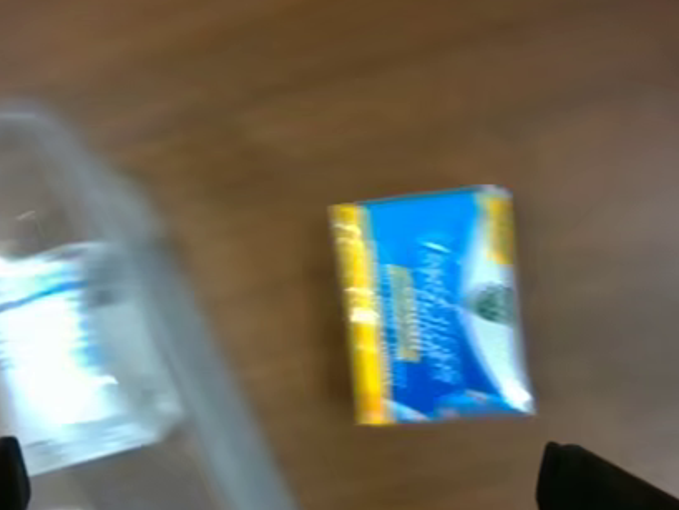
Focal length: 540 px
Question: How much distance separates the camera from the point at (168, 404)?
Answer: 0.282m

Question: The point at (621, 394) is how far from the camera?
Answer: 0.298m

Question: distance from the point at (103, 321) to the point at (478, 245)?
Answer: 0.186m

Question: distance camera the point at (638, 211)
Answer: 0.301m

